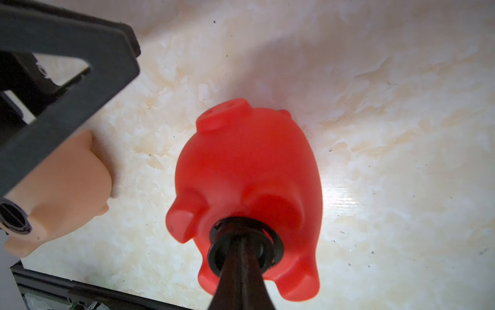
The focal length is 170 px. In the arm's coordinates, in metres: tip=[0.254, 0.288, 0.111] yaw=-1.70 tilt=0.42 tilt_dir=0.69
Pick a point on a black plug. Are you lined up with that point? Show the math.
Black plug: at (275, 247)
Spot straight below the gripper: (270, 182)
Offset right in the image ≈ 0.018 m
Offset up in the image ≈ 0.003 m
Image right, in the arm's axes = (cos(yaw), sin(yaw)) = (cos(-1.70), sin(-1.70)) = (-0.129, -0.992)
Image up, in the arm's axes = (-sin(yaw), cos(yaw)) = (0.992, -0.129)
Move = offset right × image right + offset up × image up = 0.018 × (-0.129, -0.992) + 0.003 × (0.992, -0.129) = (0.001, -0.018) m
New position = tip + move = (0.254, 0.288) + (0.001, -0.018) = (0.255, 0.270) m
Distance to move = √(0.001² + (-0.018)²) = 0.018 m
Lined up (within 0.02 m)? 0.018 < 0.02, so yes
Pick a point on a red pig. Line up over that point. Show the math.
Red pig: at (249, 166)
Spot straight below the gripper: (270, 182)
Offset right in the image ≈ 0.003 m
Offset up in the image ≈ 0.043 m
Image right, in the arm's axes = (cos(yaw), sin(yaw)) = (cos(-1.70), sin(-1.70)) = (-0.129, -0.992)
Image up, in the arm's axes = (-sin(yaw), cos(yaw)) = (0.992, -0.129)
Move = offset right × image right + offset up × image up = 0.003 × (-0.129, -0.992) + 0.043 × (0.992, -0.129) = (0.042, -0.009) m
New position = tip + move = (0.254, 0.288) + (0.042, -0.009) = (0.296, 0.279) m
Distance to move = √(0.042² + (-0.009)²) = 0.043 m
Lined up already (within 0.02 m)? 0.043 ≥ 0.02, so no
